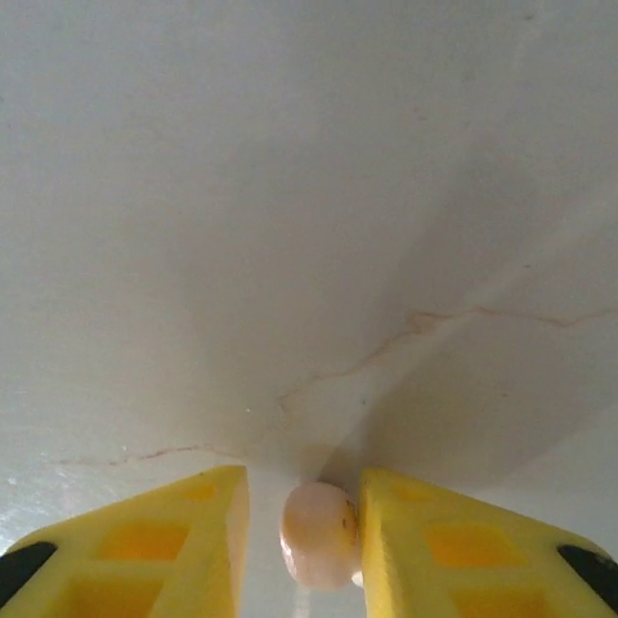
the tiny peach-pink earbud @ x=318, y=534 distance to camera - 9 centimeters.
